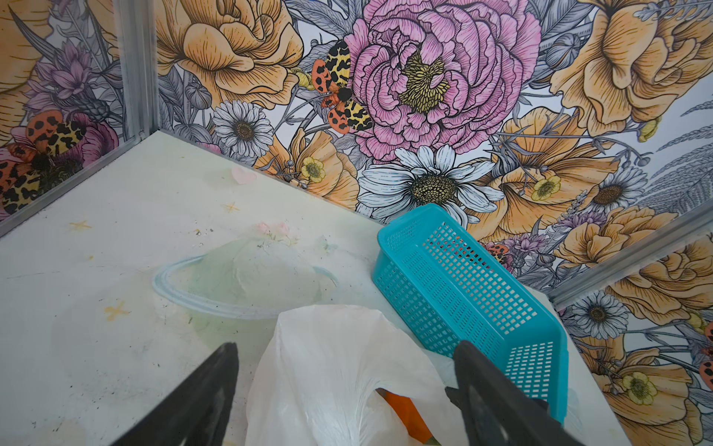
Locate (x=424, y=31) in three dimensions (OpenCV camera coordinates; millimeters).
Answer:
(129, -287, 421)

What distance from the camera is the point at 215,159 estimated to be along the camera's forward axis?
53.7 cm

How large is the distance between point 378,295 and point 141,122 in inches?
23.01

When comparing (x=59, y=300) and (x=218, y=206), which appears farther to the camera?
(x=218, y=206)

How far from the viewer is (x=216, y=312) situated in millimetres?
346

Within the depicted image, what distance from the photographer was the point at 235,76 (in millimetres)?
482

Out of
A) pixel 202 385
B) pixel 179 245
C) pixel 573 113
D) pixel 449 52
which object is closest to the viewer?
pixel 202 385

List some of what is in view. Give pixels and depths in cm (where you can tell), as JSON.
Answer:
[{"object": "teal basket", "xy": [482, 294], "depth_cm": 56.4}, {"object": "bag", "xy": [328, 367]}, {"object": "orange fruit", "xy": [405, 409]}]

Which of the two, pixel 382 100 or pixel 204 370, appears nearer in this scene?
pixel 204 370

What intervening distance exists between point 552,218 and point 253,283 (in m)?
0.707

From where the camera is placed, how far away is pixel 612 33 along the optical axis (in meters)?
0.405

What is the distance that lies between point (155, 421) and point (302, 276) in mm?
387

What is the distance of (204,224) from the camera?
426mm

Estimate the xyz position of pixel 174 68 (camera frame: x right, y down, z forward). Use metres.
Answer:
(-0.331, -0.260, 0.479)

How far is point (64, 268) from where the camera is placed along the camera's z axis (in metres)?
0.305

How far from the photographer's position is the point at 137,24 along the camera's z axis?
41.7 centimetres

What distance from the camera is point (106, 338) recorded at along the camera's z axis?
280 millimetres

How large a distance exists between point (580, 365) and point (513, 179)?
0.462 metres
